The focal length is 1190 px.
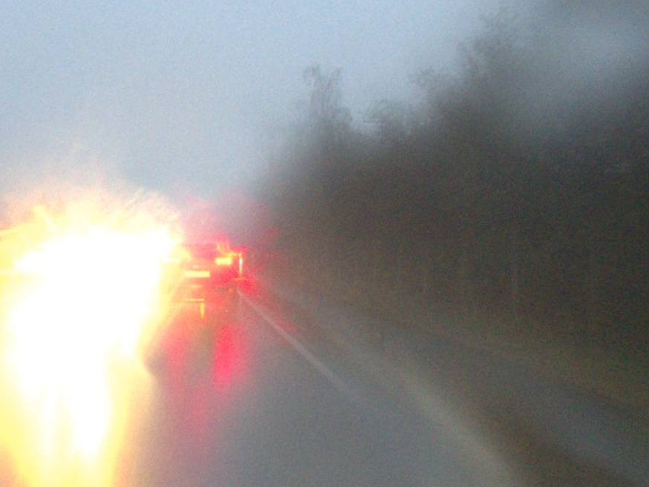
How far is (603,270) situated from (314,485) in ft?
53.3

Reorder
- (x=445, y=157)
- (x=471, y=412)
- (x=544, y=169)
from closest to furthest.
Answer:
(x=471, y=412), (x=544, y=169), (x=445, y=157)

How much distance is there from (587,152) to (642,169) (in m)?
3.70

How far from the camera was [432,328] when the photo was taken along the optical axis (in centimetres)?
2569

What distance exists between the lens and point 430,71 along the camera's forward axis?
45.1 meters

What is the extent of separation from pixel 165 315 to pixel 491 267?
31.5 feet

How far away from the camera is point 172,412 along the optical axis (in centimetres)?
2432

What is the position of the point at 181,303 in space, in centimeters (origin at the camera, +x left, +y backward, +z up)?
(295, -2452, -118)

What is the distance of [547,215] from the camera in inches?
1000

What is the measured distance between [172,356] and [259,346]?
5.97 ft

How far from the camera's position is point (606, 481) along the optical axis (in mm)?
8387

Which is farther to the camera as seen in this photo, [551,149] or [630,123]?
[551,149]

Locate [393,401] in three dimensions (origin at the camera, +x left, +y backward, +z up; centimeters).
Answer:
(-70, -1251, -156)

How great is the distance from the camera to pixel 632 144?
22.3 metres

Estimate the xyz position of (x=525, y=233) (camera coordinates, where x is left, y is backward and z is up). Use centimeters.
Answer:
(-457, -2782, 21)

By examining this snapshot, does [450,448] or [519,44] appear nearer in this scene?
[450,448]

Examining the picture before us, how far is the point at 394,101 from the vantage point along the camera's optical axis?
45.6 meters

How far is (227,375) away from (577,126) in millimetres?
8576

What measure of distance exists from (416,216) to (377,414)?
29662 millimetres

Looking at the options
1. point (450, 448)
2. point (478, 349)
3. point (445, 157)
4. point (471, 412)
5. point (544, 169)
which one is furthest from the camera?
point (445, 157)

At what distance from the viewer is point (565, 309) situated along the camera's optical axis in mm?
25251

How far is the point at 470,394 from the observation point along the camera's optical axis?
40.5ft

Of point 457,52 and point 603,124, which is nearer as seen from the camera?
point 603,124
